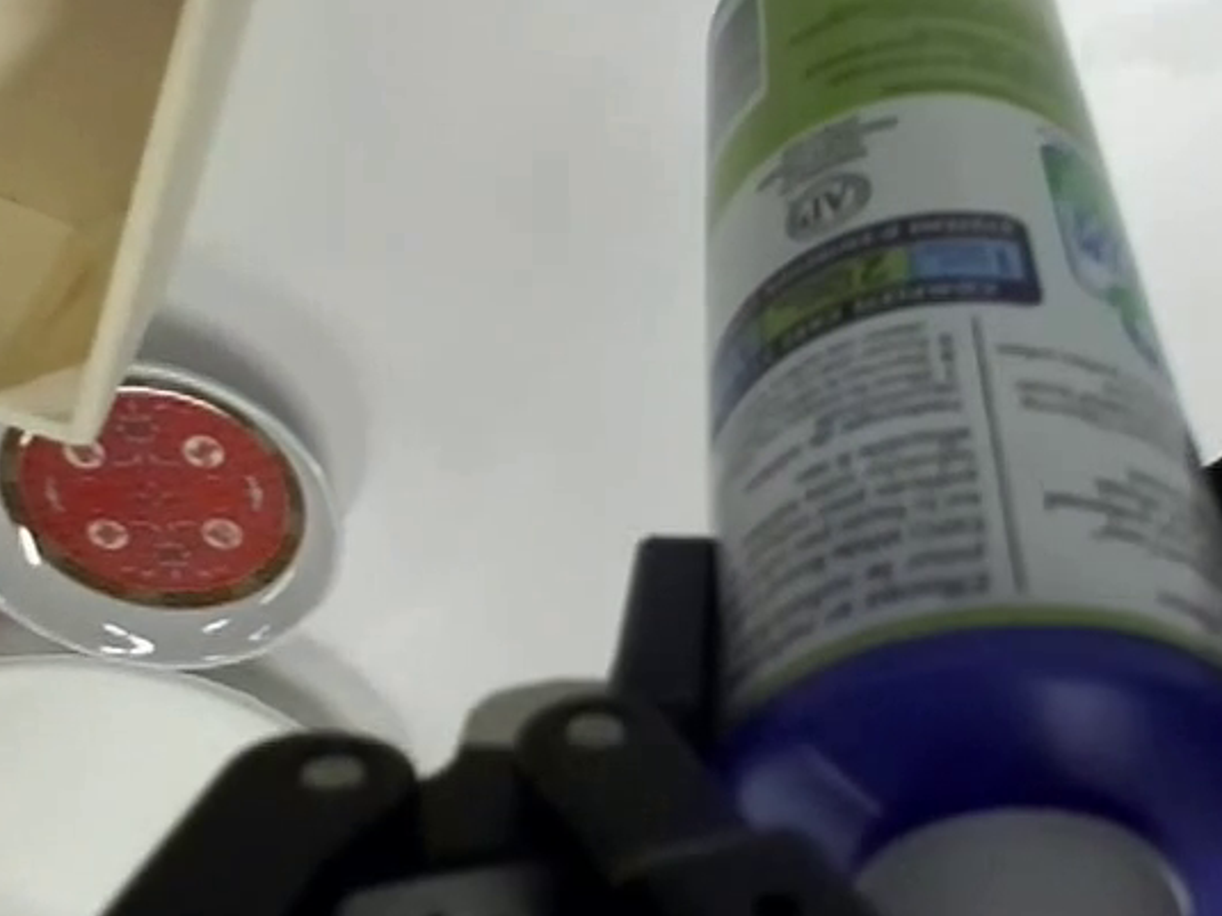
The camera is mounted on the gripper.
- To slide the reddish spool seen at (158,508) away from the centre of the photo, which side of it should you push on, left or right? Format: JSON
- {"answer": "right"}
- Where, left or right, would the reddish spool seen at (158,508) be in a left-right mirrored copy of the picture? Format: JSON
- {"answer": "right"}
